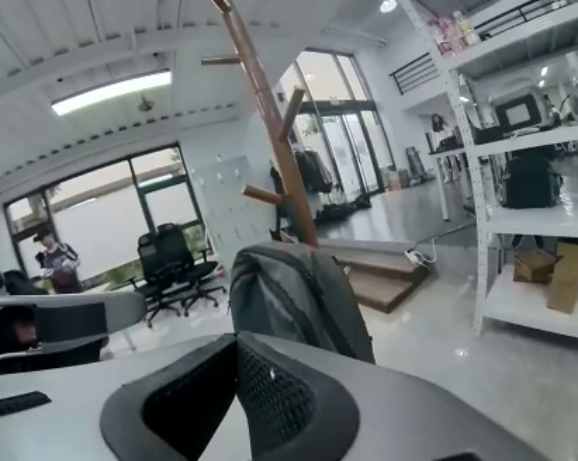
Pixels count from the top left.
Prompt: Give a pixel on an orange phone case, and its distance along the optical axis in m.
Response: not in this picture

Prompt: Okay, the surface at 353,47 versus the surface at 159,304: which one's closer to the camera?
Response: the surface at 159,304

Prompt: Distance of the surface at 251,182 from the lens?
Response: 3.32 m

